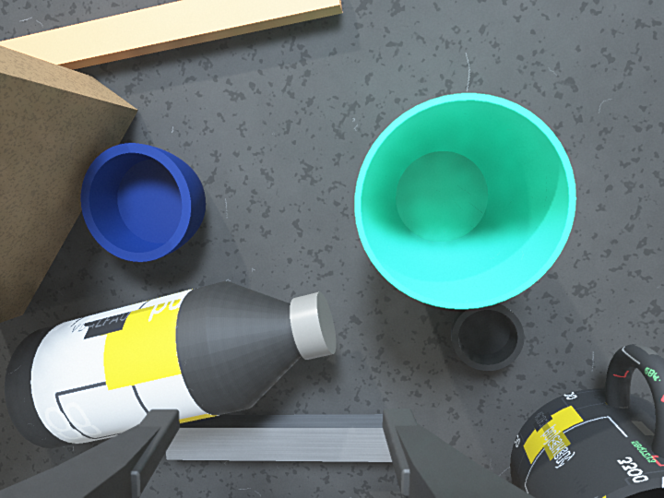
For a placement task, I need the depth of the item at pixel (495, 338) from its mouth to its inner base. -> Around 0.01 meters.
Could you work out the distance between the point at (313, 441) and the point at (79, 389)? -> Around 0.12 meters.
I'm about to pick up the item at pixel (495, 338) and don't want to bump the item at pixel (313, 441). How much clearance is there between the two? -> Around 0.05 meters.
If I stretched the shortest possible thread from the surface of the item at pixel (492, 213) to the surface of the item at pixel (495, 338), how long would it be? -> Around 0.03 meters.
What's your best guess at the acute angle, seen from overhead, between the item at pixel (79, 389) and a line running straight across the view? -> Around 16°.
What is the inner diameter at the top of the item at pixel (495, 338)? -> Around 0.03 meters.
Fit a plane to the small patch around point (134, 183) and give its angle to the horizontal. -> Around 0°.
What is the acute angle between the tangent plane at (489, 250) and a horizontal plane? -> Around 78°.
